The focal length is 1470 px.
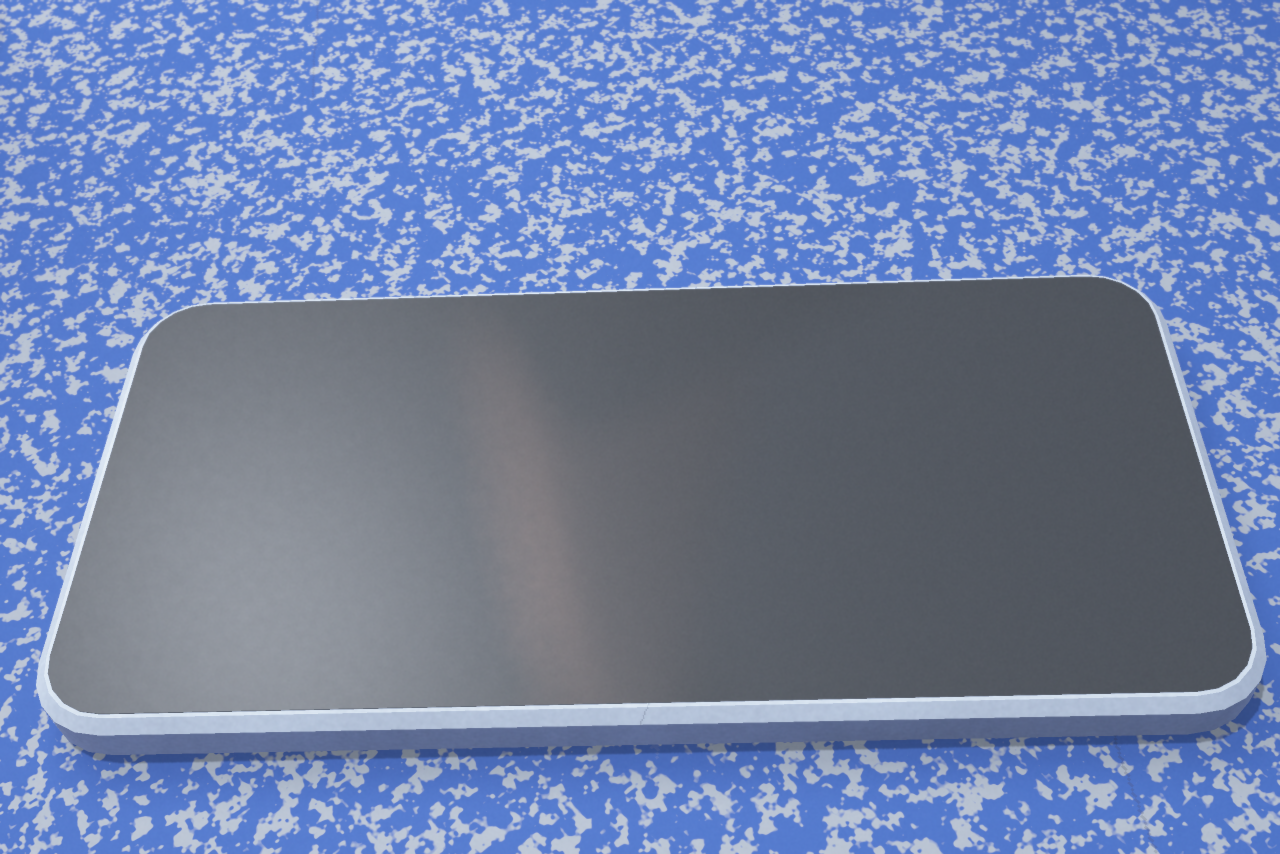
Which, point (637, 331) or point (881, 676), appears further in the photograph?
point (637, 331)

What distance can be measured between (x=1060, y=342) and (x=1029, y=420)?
0.016 m

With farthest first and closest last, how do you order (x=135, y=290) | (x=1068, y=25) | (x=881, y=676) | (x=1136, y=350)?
(x=1068, y=25), (x=135, y=290), (x=1136, y=350), (x=881, y=676)

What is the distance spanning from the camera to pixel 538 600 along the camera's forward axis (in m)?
0.183

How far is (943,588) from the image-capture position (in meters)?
0.181

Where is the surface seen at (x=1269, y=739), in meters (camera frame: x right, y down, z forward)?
(0.075, 0.037, 0.175)

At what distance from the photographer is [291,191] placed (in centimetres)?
24.8

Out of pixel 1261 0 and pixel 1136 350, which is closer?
pixel 1136 350

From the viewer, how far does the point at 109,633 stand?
0.601 ft

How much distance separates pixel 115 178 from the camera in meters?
0.252

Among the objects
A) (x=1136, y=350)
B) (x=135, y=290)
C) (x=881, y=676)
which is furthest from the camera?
(x=135, y=290)

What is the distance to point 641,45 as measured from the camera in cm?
26.9

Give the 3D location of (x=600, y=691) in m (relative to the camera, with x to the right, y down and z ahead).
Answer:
(-0.005, 0.031, 0.174)

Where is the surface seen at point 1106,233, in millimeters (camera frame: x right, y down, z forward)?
(73, -30, 231)

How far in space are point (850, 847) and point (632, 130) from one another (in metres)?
0.133

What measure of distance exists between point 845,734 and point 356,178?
130mm

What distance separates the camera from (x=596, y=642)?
179mm

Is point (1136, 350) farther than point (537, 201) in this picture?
No

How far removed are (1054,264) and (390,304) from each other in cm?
10.2

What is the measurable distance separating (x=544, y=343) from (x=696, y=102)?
0.069 metres

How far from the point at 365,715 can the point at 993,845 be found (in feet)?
0.245

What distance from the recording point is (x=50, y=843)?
17.4 centimetres

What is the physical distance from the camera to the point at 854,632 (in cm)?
17.8
